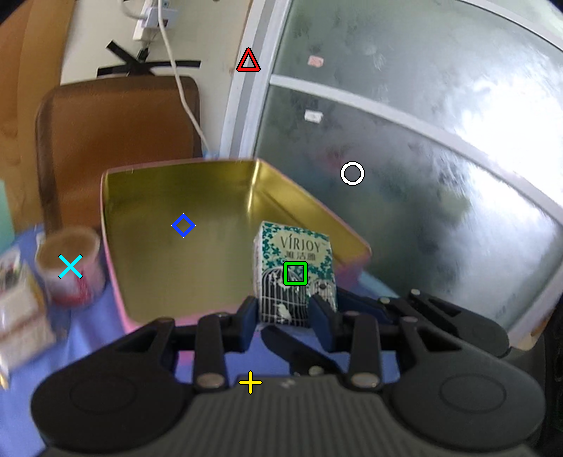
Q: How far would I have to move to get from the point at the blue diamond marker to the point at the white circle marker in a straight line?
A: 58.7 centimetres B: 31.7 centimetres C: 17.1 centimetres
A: B: 31.7 centimetres
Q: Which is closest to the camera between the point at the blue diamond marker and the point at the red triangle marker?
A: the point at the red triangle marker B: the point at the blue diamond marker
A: B: the point at the blue diamond marker
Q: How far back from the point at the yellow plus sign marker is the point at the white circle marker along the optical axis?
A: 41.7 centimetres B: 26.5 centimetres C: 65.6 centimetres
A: A: 41.7 centimetres
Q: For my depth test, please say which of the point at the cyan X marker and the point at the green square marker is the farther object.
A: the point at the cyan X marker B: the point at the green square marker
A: A: the point at the cyan X marker
